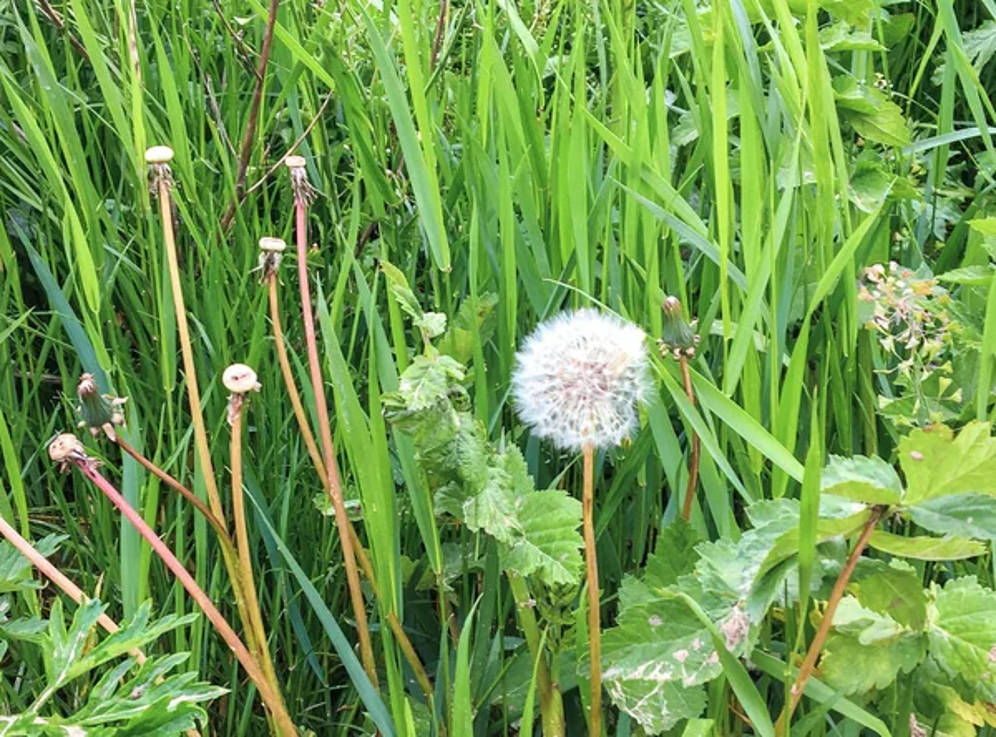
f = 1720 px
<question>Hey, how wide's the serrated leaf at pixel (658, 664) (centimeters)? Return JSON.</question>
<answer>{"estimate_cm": 4.5}</answer>
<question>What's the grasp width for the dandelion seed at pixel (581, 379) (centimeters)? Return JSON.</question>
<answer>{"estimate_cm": 4.7}</answer>
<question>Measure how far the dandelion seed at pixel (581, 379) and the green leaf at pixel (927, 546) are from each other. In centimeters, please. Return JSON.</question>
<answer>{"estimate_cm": 12.6}</answer>
